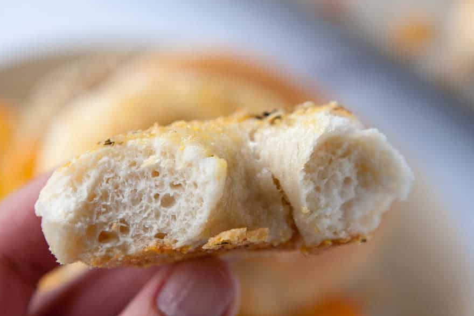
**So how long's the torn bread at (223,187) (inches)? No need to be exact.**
3 in

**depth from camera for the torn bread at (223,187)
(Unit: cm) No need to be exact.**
18 cm

